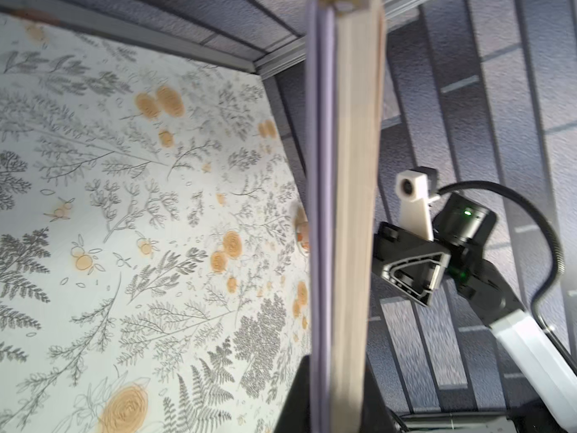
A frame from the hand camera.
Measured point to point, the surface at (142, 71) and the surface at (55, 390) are 31.5 cm apart.
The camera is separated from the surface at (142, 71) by 37.0 cm.
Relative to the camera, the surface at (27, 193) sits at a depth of 25.0 cm.
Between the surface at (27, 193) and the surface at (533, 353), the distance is 57.6 cm.
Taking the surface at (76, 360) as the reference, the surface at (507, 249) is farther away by 33.4 cm.
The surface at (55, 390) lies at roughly 24.2 cm from the camera.
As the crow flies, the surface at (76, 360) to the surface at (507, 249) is 75.5 cm.
